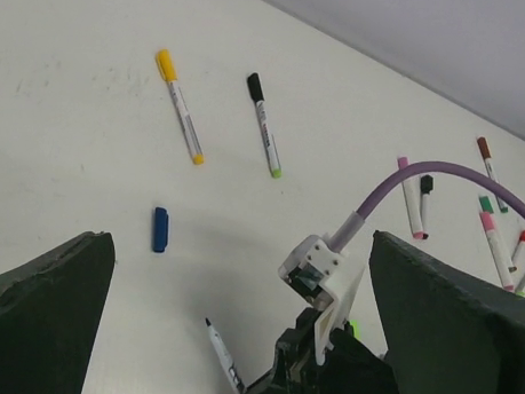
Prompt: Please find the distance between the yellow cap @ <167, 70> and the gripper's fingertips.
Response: Around 38.8 centimetres.

